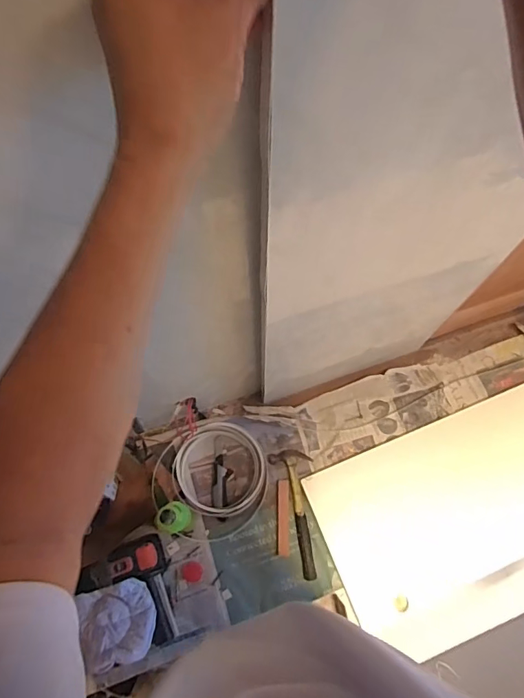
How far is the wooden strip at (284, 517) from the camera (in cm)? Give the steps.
Edge pixels: (283, 479), (283, 557)
Actual size ≈ 17.9 cm
Apparent size = 557 − 479 = 78 px
Focal length ≈ 450 px
Distance from the camera = focal length × actual size ÷ apparent size = 450 × 17.9 ÷ 78 = 103.3 cm
